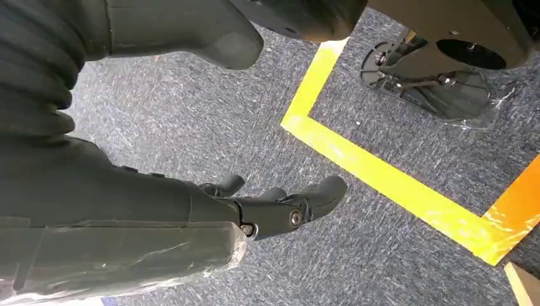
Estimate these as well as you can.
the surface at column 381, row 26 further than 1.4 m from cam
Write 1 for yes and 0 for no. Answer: 0
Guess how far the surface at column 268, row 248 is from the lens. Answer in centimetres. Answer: 71.4 cm
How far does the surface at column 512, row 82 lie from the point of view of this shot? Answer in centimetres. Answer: 45.2 cm
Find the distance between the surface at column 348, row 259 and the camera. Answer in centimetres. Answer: 59.5 cm
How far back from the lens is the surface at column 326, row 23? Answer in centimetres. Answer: 12.0 cm
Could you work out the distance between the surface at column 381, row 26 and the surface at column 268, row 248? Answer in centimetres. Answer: 58.5 cm
